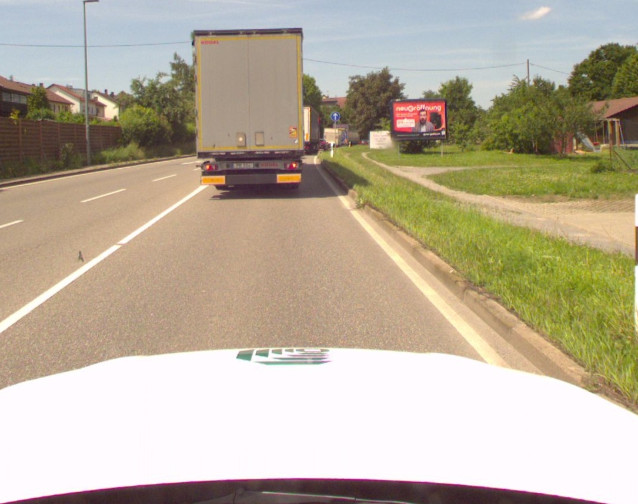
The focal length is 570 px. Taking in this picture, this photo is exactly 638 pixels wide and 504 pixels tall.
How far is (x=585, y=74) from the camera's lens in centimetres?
7511

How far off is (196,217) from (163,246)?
278 centimetres

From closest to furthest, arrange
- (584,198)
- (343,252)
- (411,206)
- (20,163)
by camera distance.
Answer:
(343,252) → (411,206) → (584,198) → (20,163)

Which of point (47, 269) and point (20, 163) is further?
point (20, 163)

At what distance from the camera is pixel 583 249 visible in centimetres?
929

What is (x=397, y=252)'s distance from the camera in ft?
24.5

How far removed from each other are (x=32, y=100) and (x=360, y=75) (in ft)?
134

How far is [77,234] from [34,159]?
49.6 ft

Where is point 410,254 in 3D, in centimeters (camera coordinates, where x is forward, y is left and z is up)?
(742, -111, 0)

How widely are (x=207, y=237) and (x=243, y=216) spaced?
210cm

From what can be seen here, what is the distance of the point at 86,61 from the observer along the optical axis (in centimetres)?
2580

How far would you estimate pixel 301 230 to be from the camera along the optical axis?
910 centimetres

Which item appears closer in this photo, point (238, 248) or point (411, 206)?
point (238, 248)

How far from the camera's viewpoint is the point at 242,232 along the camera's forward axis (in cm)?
893

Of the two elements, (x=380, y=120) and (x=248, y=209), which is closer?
(x=248, y=209)

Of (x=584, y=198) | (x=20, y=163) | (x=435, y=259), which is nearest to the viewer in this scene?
(x=435, y=259)

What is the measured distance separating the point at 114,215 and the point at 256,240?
159 inches

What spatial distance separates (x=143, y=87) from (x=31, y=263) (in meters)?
38.2

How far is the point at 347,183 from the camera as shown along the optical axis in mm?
15083

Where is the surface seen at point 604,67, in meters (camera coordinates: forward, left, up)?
(72.39, -36.07, 23.19)

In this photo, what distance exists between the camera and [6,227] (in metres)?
9.39

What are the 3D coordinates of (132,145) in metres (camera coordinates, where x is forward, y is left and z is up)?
(32.80, 11.24, 6.17)

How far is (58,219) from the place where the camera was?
10.4 metres
